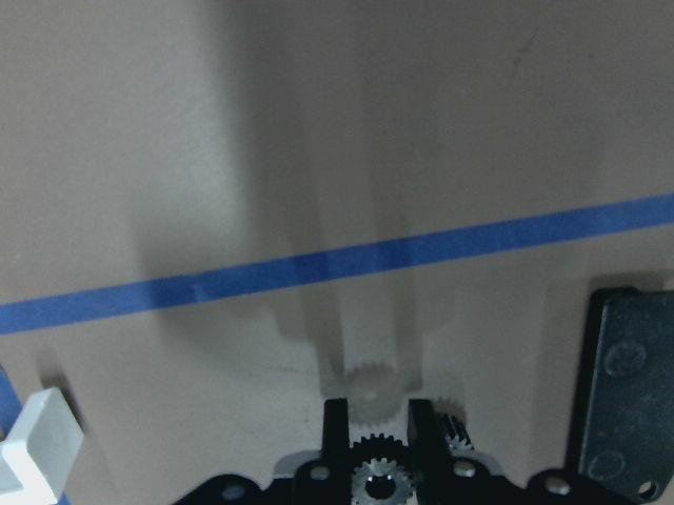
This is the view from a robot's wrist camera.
The planar move that aligns the end effector with the gear seen at <380, 483> is zero centimetres to the right and one centimetre down.
